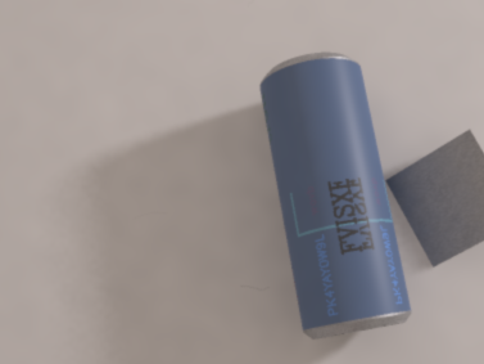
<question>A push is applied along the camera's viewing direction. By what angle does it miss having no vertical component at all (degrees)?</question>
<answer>76 degrees</answer>
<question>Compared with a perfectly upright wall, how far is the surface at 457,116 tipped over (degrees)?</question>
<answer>90 degrees</answer>
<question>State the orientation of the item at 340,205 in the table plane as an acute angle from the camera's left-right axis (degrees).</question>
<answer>81 degrees</answer>
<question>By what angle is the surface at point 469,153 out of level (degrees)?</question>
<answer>28 degrees</answer>
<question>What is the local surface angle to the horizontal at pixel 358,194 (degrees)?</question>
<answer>23 degrees</answer>
